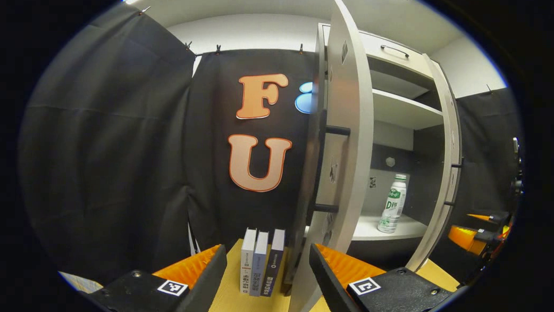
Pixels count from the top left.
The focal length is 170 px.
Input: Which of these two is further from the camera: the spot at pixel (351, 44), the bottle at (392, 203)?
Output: bottle at (392, 203)
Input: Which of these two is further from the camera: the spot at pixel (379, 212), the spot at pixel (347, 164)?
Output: spot at pixel (379, 212)
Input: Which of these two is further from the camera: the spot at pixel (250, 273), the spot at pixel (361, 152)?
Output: spot at pixel (250, 273)
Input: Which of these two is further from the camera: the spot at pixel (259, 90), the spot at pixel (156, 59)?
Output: spot at pixel (259, 90)
